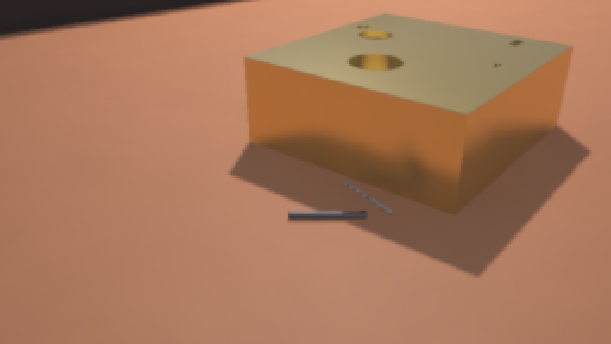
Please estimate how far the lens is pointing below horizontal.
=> 27 degrees
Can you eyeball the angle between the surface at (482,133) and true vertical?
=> 0 degrees
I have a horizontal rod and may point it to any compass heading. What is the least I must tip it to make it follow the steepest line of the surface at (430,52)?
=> 0 degrees
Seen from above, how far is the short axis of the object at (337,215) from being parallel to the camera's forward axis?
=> 1 degree
